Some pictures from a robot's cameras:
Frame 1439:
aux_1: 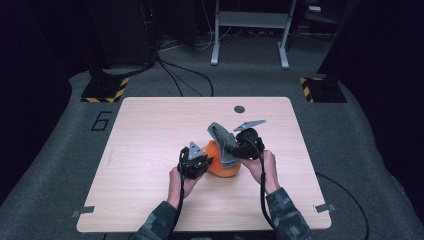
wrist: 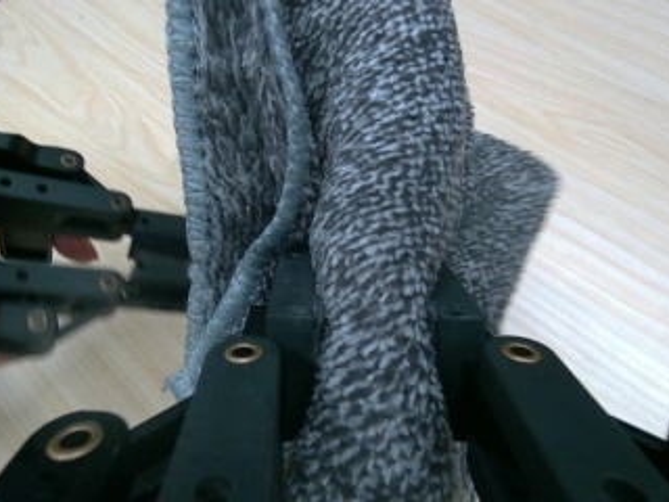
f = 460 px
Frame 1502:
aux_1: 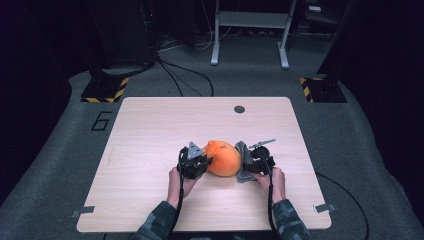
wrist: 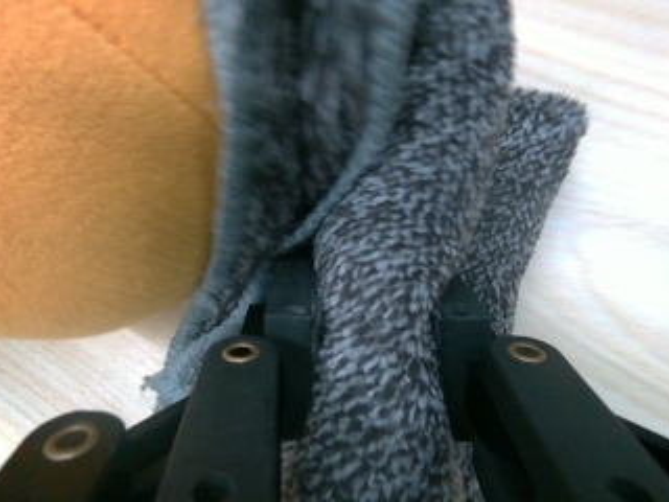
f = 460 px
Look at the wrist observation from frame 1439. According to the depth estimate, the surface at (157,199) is 29.4 cm from the camera.
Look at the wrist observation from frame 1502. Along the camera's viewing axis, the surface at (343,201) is 8.5 cm out.
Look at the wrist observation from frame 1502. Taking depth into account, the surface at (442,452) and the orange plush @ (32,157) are 8.5 cm apart.
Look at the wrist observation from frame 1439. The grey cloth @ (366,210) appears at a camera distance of 7.7 cm.
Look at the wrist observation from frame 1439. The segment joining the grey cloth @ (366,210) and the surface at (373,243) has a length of 0.6 cm.
